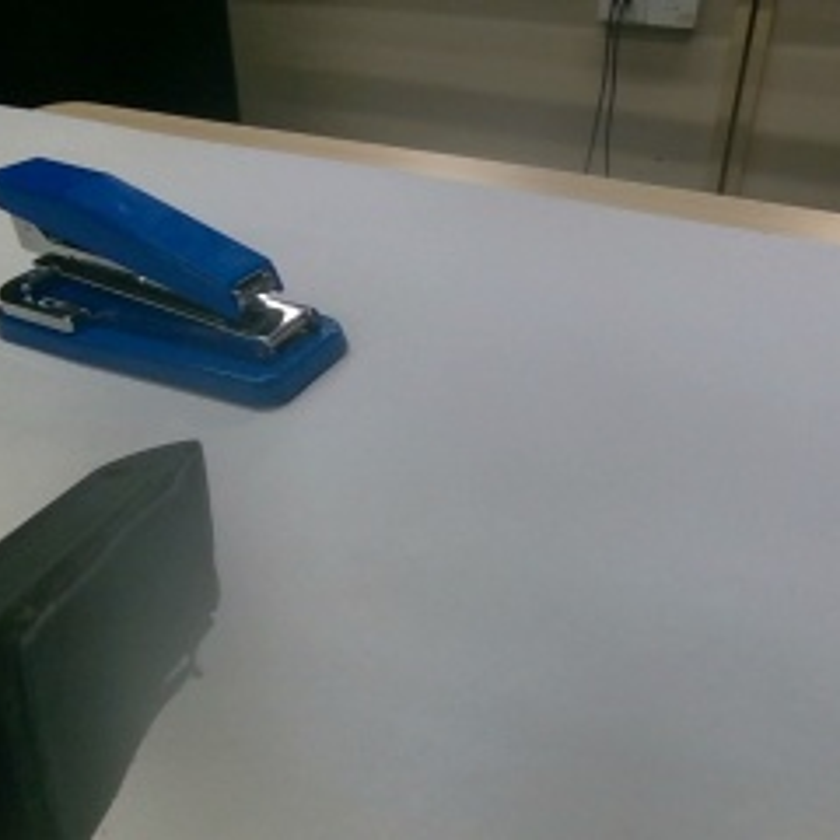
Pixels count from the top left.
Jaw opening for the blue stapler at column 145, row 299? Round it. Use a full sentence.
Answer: The blue stapler at column 145, row 299 is approximately 2 inches in width.
